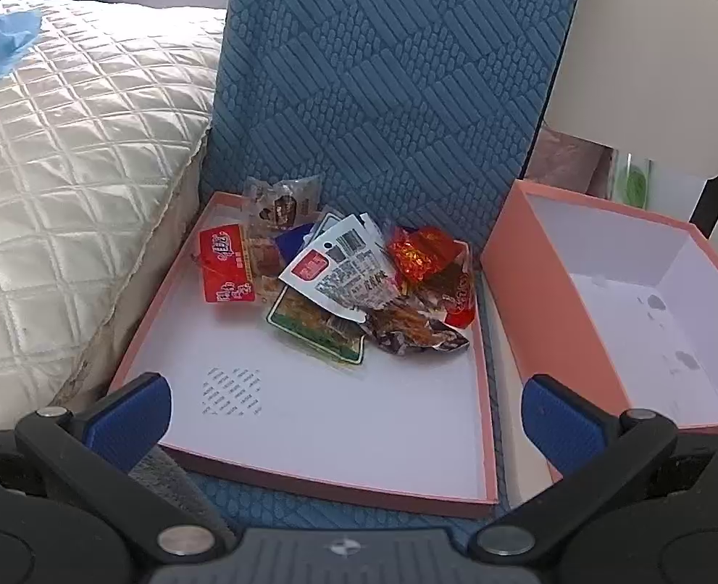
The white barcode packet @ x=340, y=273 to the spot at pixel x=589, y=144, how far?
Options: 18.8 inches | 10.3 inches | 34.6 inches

34.6 inches

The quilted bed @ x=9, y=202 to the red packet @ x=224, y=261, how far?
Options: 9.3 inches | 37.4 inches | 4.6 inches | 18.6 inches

9.3 inches

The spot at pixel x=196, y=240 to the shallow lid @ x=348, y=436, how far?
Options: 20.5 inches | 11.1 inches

11.1 inches

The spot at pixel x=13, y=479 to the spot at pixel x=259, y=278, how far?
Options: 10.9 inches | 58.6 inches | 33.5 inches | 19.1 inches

19.1 inches

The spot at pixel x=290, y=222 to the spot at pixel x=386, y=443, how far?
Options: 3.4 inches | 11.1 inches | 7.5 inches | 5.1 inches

11.1 inches

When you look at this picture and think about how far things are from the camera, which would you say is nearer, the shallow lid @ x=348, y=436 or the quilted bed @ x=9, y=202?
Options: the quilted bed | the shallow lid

the quilted bed

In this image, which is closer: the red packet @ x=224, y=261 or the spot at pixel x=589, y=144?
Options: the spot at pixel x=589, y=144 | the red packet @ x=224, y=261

the red packet @ x=224, y=261

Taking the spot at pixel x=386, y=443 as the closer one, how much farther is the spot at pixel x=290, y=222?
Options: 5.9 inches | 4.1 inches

5.9 inches

